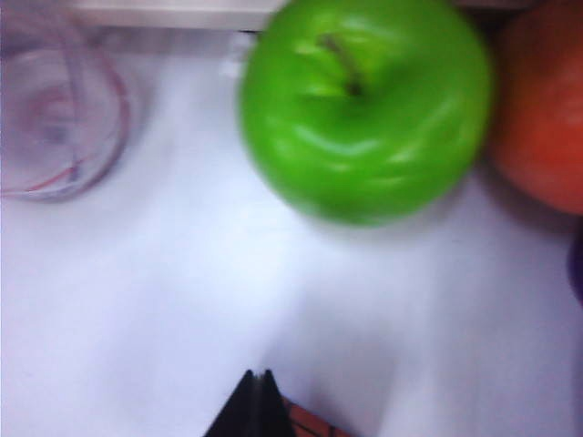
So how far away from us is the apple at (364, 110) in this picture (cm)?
The camera is 11.5 cm from the apple at (364, 110).

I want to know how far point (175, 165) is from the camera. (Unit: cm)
It's roughly 18.8 cm from the lens.

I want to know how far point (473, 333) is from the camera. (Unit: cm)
About 17.0 cm.

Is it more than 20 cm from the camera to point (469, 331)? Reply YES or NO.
NO

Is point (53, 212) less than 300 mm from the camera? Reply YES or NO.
YES

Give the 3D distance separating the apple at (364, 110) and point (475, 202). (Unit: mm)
Just about 86 mm.

